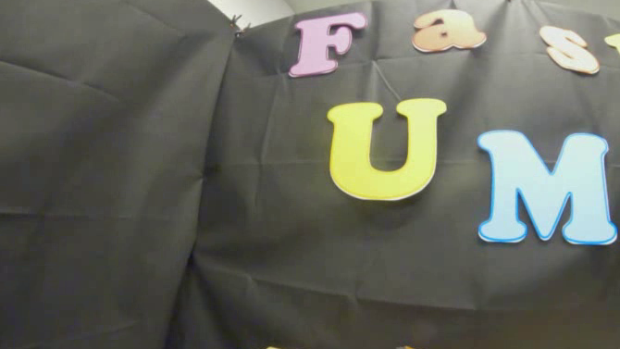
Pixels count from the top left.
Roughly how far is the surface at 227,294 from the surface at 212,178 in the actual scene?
0.493 meters
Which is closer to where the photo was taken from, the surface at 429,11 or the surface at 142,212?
the surface at 142,212
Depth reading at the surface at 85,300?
0.595 meters
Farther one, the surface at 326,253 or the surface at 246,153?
the surface at 246,153
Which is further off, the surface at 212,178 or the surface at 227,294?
the surface at 212,178
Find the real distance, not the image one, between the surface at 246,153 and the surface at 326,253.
0.519 meters
